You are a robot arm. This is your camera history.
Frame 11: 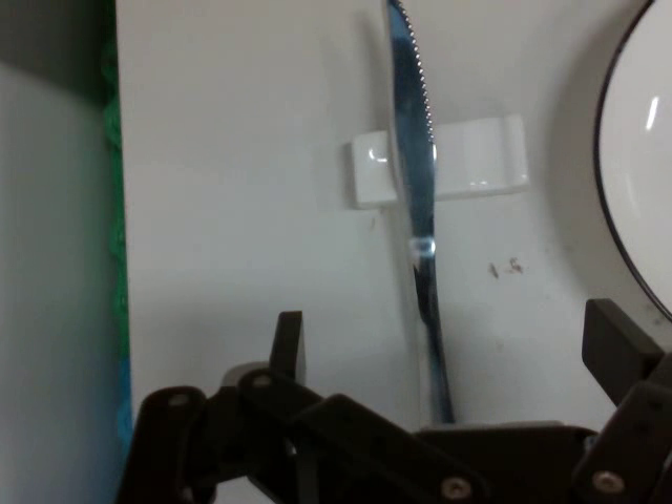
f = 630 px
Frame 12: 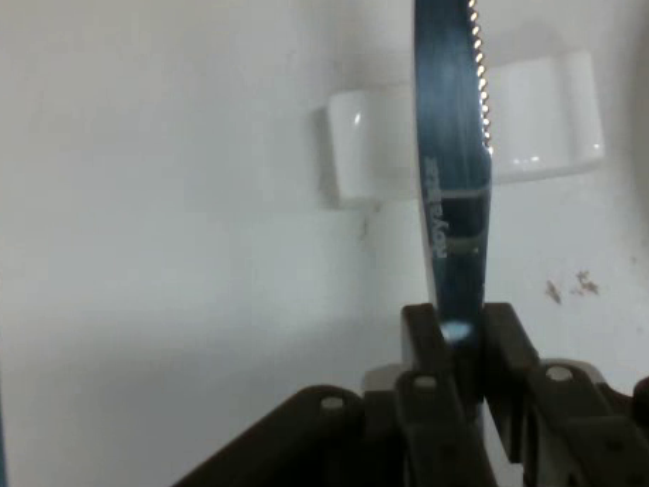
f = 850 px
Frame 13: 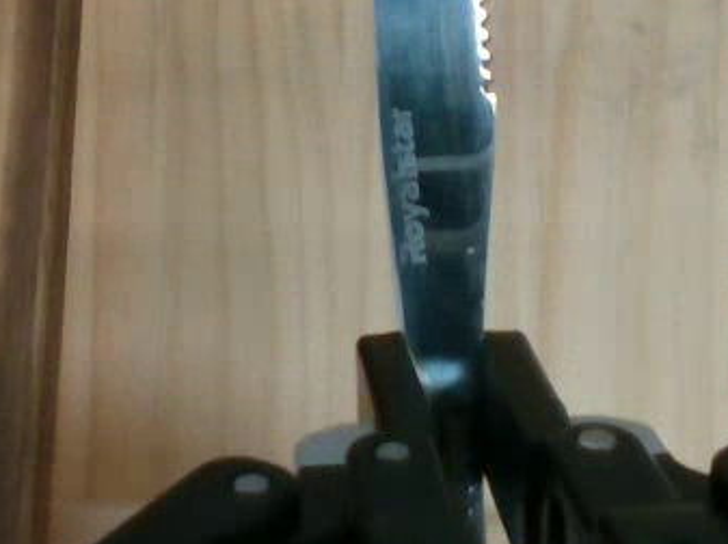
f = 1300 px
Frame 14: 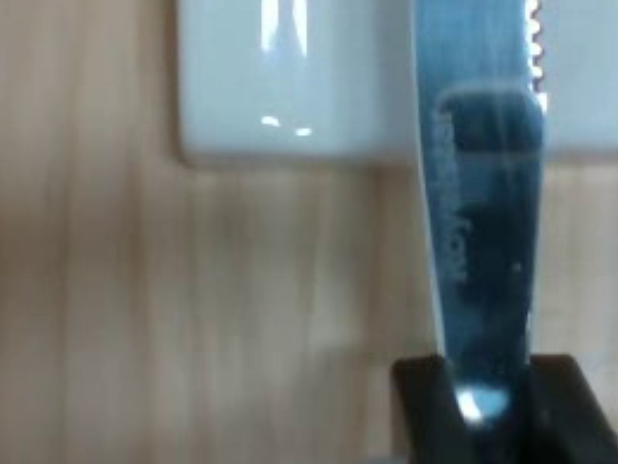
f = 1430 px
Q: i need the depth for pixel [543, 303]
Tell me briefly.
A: Estimated at 22.6 cm.
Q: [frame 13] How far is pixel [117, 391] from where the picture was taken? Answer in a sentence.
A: It's 39.8 cm away.
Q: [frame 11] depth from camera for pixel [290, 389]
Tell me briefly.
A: Maybe 13.0 cm.
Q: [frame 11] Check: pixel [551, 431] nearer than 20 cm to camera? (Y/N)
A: Y
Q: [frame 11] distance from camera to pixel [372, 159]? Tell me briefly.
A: Approximately 27.5 cm.
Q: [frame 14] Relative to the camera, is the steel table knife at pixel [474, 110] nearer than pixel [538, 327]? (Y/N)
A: Y
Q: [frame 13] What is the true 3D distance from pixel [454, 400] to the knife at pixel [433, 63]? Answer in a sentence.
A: I'd say 4.9 cm.
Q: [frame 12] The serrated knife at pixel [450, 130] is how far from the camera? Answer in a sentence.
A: I'd say 17.7 cm.
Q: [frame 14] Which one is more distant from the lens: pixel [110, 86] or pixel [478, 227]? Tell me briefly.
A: Pixel [110, 86], I'd say.
